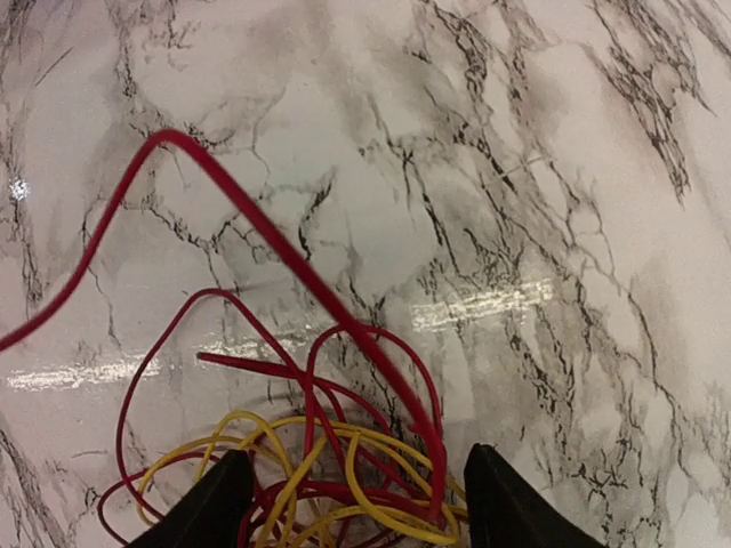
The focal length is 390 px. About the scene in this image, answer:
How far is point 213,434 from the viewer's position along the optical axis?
0.117m

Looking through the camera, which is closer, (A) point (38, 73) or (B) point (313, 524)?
(B) point (313, 524)

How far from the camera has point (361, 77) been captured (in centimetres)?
12.7

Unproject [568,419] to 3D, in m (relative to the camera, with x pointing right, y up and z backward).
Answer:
(0.069, -0.049, -0.110)

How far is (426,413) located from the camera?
0.114 meters

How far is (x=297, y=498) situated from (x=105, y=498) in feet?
0.279

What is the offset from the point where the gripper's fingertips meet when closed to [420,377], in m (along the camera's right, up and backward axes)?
(0.018, 0.020, -0.022)

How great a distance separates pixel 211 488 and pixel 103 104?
15.5 centimetres

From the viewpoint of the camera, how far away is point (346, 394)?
0.116 metres

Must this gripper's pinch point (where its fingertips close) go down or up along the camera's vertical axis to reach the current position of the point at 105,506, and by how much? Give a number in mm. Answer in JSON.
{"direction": "down", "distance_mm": 43}

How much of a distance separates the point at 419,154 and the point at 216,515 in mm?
116

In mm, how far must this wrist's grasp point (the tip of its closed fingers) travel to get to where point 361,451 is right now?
19

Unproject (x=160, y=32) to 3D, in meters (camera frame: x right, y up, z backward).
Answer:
(-0.086, 0.105, -0.137)

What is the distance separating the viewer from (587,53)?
4.82 inches

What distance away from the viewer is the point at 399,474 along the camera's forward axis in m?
0.111

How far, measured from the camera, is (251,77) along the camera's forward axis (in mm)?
130

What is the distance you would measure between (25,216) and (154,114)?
0.259ft

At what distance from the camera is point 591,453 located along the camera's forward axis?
0.108m

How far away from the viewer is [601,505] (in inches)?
4.14

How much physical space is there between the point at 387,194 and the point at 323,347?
51 millimetres

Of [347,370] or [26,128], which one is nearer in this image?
[347,370]

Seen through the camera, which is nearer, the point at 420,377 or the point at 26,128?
the point at 420,377

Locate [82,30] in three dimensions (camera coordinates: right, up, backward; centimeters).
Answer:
(-14.1, 12.5, -14.3)

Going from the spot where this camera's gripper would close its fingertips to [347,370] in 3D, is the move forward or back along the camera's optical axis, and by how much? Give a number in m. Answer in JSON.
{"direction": "forward", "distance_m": 0.023}

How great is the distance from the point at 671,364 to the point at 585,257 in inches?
2.16
